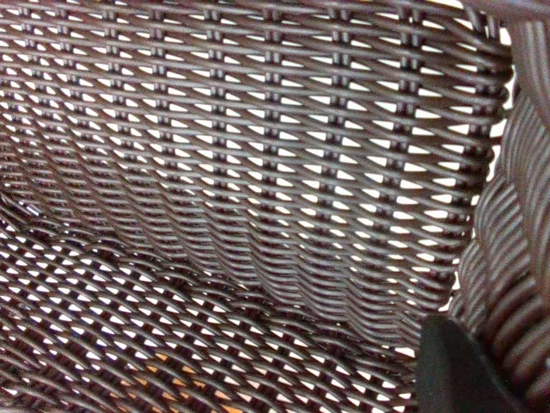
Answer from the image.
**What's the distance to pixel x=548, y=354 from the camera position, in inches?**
approx. 3.8 inches

